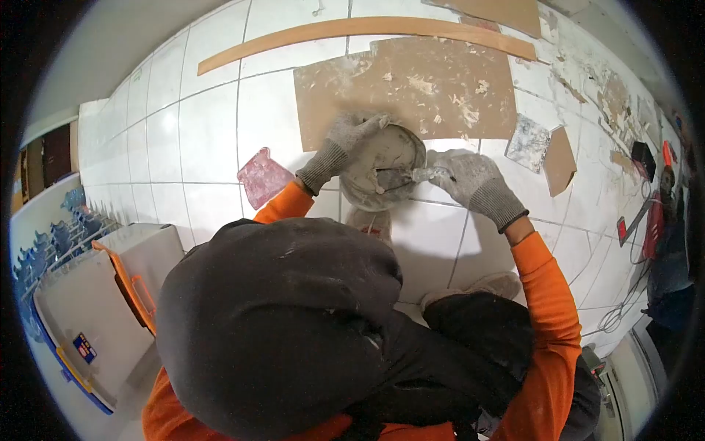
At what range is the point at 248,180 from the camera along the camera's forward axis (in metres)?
0.555

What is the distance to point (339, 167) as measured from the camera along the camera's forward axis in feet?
1.107

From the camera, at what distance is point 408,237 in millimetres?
526

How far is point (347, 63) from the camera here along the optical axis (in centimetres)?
38.7

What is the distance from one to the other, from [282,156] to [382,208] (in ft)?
0.893

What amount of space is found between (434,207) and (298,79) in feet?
1.409

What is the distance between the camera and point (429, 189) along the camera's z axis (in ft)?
1.551

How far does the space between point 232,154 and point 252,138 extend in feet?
0.290

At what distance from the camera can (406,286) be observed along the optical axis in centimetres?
58.1

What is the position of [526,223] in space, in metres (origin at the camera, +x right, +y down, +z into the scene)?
(0.267, -0.009, 0.285)

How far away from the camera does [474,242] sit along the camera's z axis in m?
0.505

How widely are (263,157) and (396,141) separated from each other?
1.084 feet

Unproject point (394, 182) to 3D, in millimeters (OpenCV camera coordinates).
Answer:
(76, -96, 459)

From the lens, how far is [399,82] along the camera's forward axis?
1.277 ft

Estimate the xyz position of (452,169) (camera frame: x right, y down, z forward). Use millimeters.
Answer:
(160, -100, 350)

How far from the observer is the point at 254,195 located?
0.568m

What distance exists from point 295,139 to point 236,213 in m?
0.301
